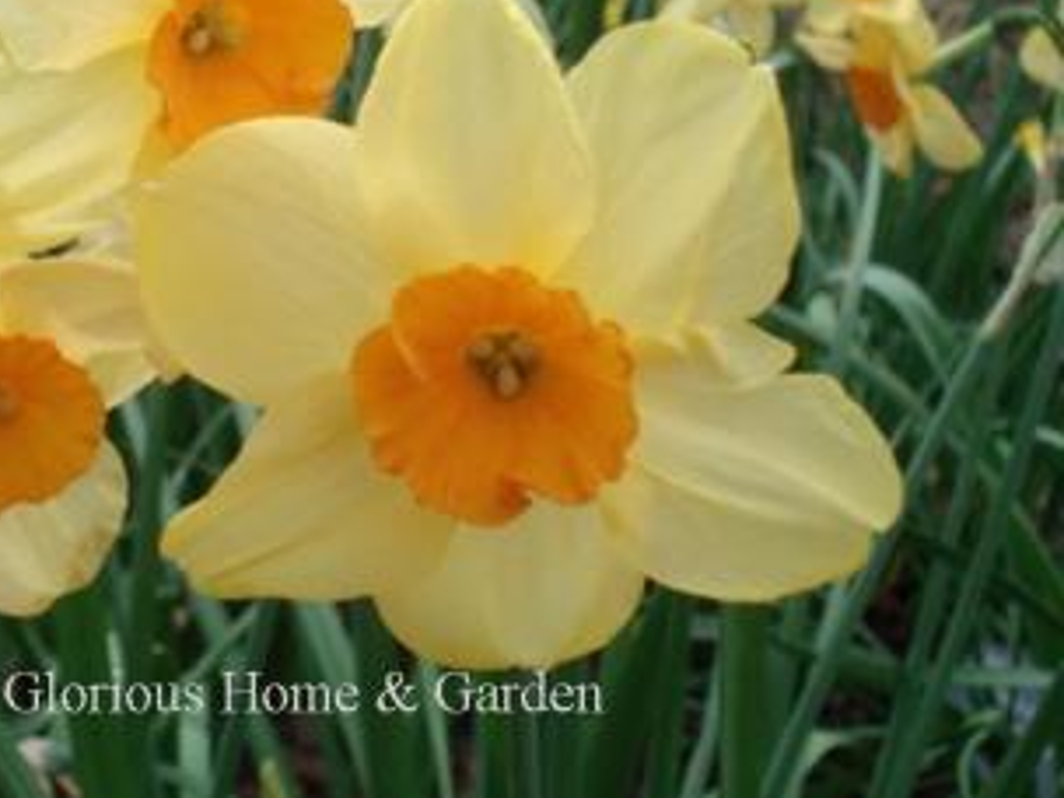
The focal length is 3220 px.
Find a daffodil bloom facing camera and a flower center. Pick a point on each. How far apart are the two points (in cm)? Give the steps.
Daffodil bloom facing camera: pixel (509, 341), depth: about 30.0 cm
Flower center: pixel (495, 393), depth: about 30.4 cm
Difference in the image plane: about 0.5 cm
Depth difference = 30.4 - 30.0 = 0.4 cm
Distance = sqrt(difference in the image plane^2 + depth difference^2) = sqrt(0.5^2 + 0.4^2) = 0.6 cm
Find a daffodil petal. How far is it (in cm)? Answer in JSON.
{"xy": [684, 180], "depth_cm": 30.1}
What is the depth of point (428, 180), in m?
0.300
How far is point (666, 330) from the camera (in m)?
0.306
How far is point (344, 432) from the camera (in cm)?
30.8
